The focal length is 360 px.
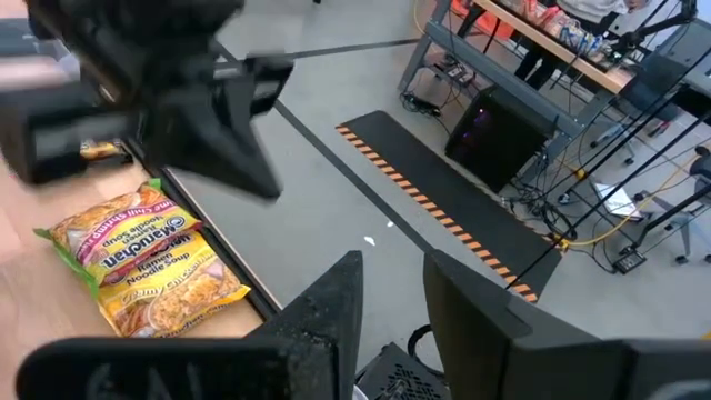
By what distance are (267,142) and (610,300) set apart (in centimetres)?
209.7

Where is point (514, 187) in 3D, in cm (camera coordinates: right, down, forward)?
(104.5, -10.5, 236.5)

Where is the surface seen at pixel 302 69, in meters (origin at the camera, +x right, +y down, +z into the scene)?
(-0.378, -0.941, 2.530)

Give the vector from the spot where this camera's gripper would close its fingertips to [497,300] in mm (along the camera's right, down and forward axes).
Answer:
(17, 1, -38)

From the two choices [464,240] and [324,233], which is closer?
[324,233]

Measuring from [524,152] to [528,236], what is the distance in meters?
0.491

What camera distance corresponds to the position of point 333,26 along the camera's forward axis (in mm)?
3158

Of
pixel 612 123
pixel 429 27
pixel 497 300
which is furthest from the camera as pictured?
pixel 612 123

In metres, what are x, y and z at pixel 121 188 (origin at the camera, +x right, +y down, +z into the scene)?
(-0.323, -0.020, 0.492)

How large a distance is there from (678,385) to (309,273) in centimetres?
148.6

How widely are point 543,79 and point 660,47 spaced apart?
2.320 ft

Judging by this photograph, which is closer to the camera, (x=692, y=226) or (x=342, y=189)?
(x=342, y=189)

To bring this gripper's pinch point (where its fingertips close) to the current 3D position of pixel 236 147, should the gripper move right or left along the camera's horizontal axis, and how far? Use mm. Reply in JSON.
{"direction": "left", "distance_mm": 83}

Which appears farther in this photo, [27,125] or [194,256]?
[194,256]

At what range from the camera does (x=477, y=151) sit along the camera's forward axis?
2292mm

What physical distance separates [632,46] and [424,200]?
1524 millimetres

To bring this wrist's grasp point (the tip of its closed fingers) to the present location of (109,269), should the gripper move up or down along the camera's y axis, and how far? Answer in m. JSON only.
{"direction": "down", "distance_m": 0.051}

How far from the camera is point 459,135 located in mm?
2328

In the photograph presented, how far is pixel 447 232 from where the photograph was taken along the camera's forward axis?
1905 mm

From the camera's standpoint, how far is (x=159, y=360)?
0.115ft

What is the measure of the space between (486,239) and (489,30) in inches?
65.14

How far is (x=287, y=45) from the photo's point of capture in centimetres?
266.4

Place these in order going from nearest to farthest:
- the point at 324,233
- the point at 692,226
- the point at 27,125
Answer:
the point at 27,125 → the point at 324,233 → the point at 692,226

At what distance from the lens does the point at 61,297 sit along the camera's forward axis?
15.21 inches

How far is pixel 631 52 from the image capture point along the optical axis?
214.0 cm

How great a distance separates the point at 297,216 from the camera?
65.09 inches

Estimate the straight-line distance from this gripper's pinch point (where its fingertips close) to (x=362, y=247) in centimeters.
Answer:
156.3
